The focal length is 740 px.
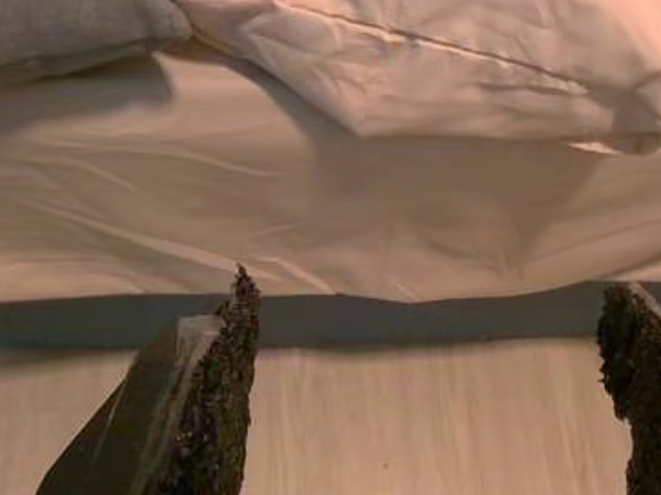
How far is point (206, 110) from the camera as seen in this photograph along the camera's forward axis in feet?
1.449

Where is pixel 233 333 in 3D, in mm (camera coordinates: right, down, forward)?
(-13, 11, 98)

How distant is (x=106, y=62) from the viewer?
42.1cm

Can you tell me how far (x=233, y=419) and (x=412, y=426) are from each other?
0.686m

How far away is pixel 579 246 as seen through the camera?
57.3 cm

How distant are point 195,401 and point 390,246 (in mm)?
485

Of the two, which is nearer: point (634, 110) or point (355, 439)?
point (634, 110)

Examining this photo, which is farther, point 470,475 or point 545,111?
point 470,475

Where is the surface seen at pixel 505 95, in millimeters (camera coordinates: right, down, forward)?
(97, -85, 408)

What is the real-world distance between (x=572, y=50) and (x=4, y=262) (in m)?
0.415

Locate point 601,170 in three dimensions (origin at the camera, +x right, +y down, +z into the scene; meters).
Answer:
(0.183, -0.053, 0.491)

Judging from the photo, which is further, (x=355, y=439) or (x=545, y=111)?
(x=355, y=439)

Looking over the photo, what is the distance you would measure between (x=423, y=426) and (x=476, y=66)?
1.499 ft

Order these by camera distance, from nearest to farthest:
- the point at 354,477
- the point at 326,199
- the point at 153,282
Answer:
1. the point at 326,199
2. the point at 153,282
3. the point at 354,477

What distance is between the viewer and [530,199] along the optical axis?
51.7cm

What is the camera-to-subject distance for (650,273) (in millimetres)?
616

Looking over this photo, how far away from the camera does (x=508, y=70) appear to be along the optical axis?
0.396 m

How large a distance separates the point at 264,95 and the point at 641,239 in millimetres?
324

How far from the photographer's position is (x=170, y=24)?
1.249 ft

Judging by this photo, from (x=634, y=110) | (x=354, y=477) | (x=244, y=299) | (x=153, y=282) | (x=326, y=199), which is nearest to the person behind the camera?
(x=244, y=299)

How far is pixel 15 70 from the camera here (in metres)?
0.384

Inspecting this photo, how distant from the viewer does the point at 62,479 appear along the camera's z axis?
7.4 cm

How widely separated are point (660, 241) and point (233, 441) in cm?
55.3
